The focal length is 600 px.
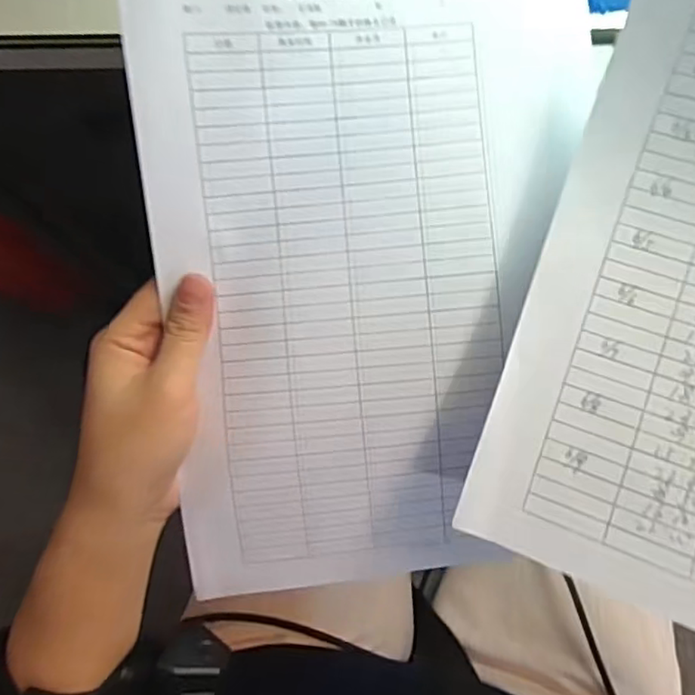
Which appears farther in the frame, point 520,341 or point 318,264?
point 318,264

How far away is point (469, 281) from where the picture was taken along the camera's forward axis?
0.895ft

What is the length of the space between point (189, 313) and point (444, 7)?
0.601 ft

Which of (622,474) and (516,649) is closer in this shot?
(622,474)

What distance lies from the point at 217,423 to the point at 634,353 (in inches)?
7.30

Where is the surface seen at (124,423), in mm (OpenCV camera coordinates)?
(-94, 31, 263)

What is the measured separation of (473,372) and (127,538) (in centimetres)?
17.0

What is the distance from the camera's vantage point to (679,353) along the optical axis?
0.24 meters

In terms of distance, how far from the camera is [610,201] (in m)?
0.24

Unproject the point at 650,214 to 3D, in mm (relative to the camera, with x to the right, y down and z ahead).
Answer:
(124, -54, 239)

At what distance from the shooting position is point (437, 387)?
281 mm

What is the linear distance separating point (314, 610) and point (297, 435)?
20.5cm

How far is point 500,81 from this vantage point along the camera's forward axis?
26.7 cm

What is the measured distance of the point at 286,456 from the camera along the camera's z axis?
290 mm

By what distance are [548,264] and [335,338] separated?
0.10 metres

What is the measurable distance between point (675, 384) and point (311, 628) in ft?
0.99

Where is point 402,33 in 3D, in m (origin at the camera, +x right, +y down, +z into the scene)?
(0.025, -0.146, 0.264)

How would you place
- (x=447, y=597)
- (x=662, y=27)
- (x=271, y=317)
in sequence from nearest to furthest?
(x=662, y=27) < (x=271, y=317) < (x=447, y=597)

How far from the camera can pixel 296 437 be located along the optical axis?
288 millimetres

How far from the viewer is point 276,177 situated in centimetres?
27.5

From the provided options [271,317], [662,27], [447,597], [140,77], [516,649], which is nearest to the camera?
[662,27]

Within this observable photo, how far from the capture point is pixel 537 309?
24.7 cm

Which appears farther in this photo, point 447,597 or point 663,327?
point 447,597
